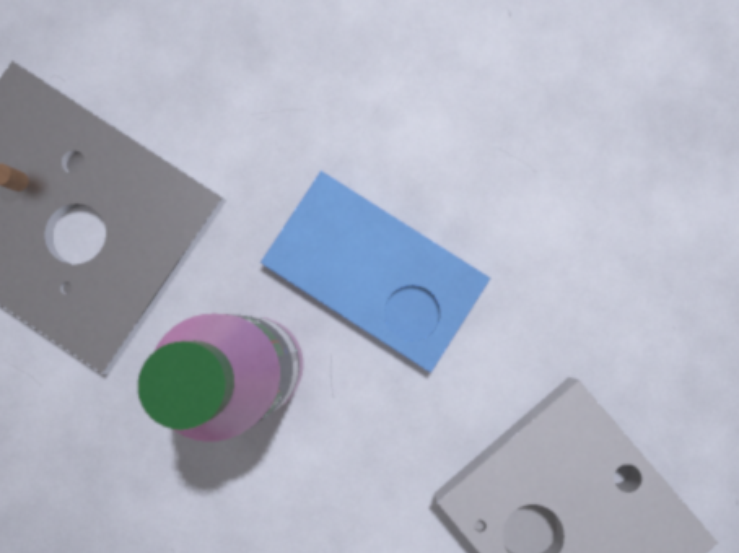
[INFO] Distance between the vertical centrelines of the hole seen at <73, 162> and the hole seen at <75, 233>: 3.8cm
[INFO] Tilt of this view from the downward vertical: 5 deg
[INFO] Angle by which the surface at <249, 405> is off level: 63 deg
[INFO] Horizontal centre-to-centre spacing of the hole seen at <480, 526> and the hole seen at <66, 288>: 24.0cm
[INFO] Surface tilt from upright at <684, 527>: 90 deg
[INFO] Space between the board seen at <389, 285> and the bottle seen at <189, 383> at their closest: 2.1cm
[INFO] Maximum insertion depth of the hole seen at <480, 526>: 0.5cm
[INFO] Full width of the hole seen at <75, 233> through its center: 3.2cm
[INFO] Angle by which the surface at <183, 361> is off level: 0 deg
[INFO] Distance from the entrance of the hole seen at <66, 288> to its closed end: 0.3cm
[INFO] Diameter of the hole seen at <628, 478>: 1.4cm
